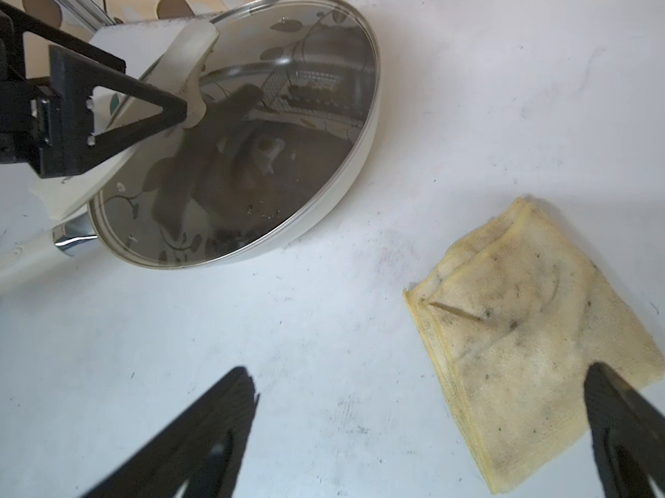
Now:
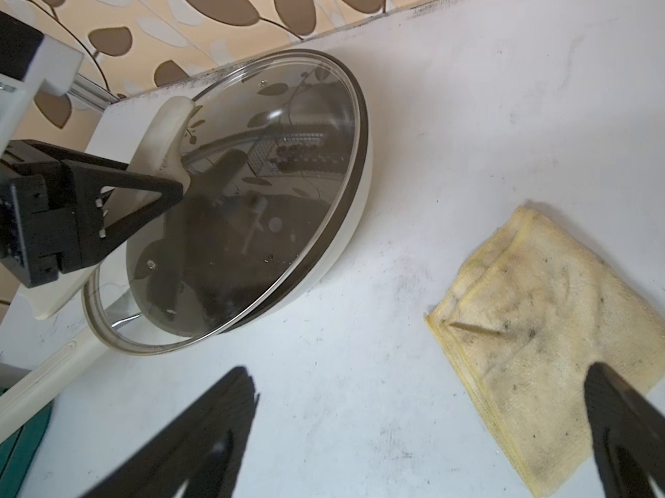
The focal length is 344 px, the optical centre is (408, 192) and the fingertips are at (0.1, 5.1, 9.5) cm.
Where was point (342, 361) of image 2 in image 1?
[309, 324]
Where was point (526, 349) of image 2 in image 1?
[505, 340]
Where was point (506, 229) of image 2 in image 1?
[502, 219]
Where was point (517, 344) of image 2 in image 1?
[496, 333]
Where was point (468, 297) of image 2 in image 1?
[453, 278]
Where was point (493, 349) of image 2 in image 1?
[471, 334]
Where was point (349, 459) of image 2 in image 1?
[299, 426]
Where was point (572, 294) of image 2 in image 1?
[560, 292]
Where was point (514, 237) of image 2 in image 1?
[508, 227]
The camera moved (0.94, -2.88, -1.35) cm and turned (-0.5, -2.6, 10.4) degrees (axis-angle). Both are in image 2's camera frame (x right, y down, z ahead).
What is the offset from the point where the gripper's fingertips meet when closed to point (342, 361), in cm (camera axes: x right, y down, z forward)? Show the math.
In image 1: (309, 324)
Lens distortion: small, but non-square pixels can throw off triangulation
Depth ≈ 33.2 cm
Right of the camera ≈ -6.4 cm
Down from the camera ≈ 15.3 cm
From the fingertips = (right, down, depth) − fingertips = (-6.4, 15.3, 33.2) − (0.1, 5.1, 9.5) = (-6.5, 10.2, 23.7) cm
Would closing now pinch that exact spot? no
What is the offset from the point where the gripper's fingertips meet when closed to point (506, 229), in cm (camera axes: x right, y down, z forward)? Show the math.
In image 1: (502, 219)
Lens distortion: small
Corrected for the turn = (502, 219) rotated by (0.5, 2.6, -10.4) degrees = (522, 197)
Parallax in y = 197 − 229 = -32 px
Pixels from centre = 197 − 192 = 5 px
Depth = (focal length × move down − pixels from centre × move ahead) ÷ parallax = (344 × (-2.88) − 5 × (-1.35)) ÷ (-32) = (-990.72 − (-6.75)) ÷ (-32) = -983.97 ÷ (-32) = 30.7 cm
Right of the camera ≈ 8.8 cm
Down from the camera ≈ 3.1 cm
From the fingertips = (right, down, depth) − fingertips = (8.8, 3.1, 30.7) − (0.1, 5.1, 9.5) = (8.7, -2.0, 21.2) cm
Would closing now pinch that exact spot? no
